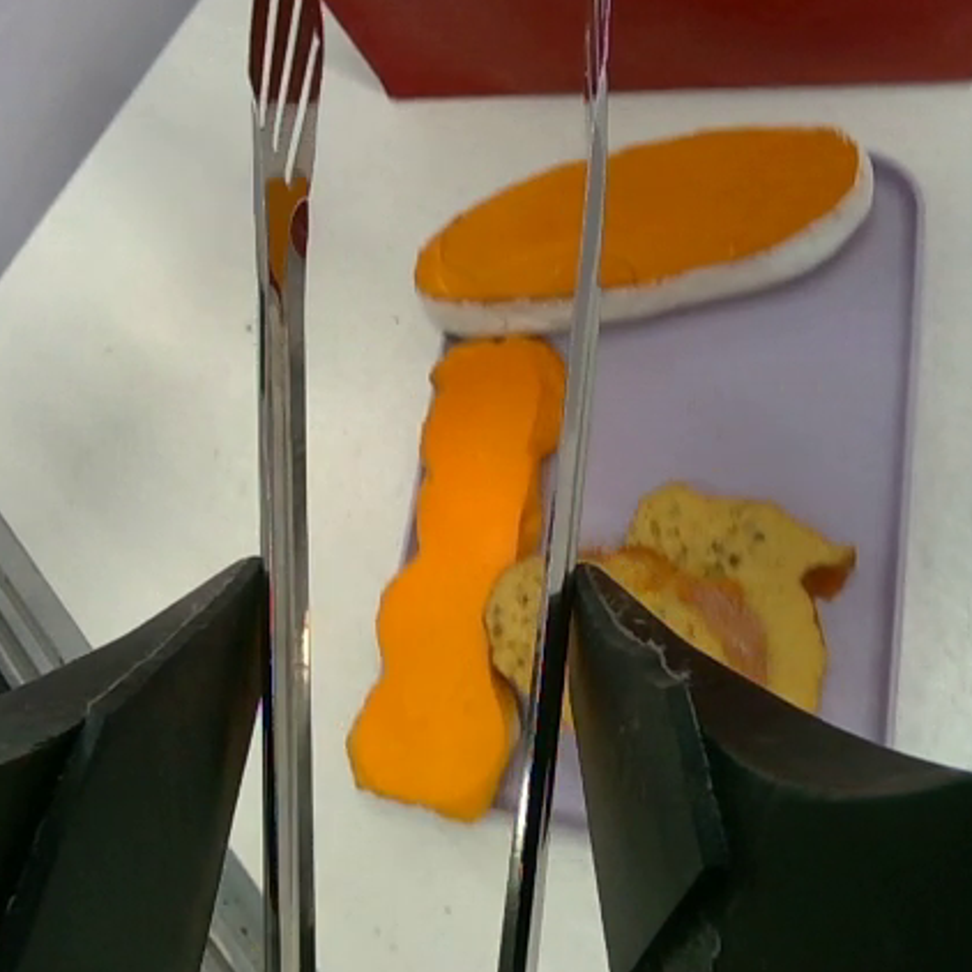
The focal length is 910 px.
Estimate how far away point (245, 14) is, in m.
0.640
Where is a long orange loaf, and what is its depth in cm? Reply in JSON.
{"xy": [431, 742], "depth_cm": 38.7}
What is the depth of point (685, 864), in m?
0.074
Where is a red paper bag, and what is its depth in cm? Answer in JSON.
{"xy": [457, 5], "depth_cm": 44.5}
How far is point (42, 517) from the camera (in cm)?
59.4
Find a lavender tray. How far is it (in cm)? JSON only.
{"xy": [772, 392], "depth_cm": 39.2}
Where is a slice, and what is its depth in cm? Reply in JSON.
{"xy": [738, 208], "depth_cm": 37.6}
